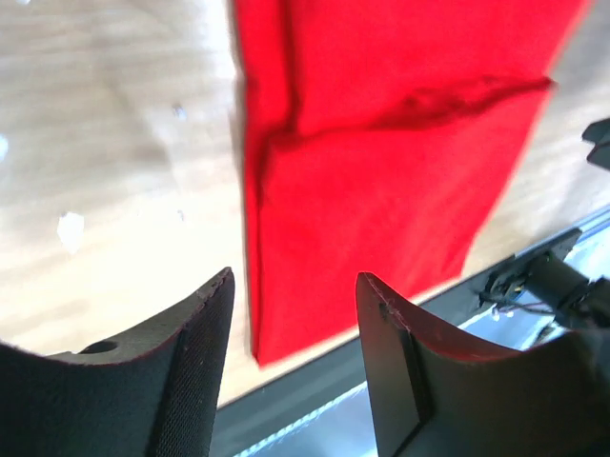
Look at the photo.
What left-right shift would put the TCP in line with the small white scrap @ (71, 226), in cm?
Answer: 10.0 centimetres to the left to line up with the small white scrap @ (71, 226).
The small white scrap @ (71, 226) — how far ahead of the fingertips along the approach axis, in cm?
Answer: I'd say 2.5 centimetres.
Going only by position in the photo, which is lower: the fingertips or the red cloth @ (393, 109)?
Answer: The fingertips are lower in the photo.
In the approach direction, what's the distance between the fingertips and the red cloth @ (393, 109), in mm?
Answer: Roughly 103 millimetres.
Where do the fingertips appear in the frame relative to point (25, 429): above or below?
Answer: In the frame, the fingertips are above point (25, 429).
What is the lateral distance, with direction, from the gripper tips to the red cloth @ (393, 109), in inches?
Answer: Probably 2.1 inches to the right.
